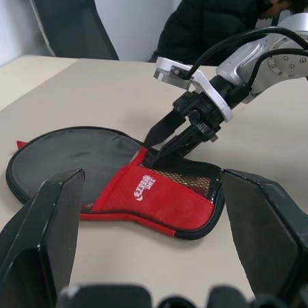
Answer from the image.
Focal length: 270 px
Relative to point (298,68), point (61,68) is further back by 0.422 m.
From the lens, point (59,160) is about 0.352 m away.
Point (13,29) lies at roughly 0.770 m from the camera.
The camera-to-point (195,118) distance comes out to 0.321 m.
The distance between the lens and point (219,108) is 0.313 m.
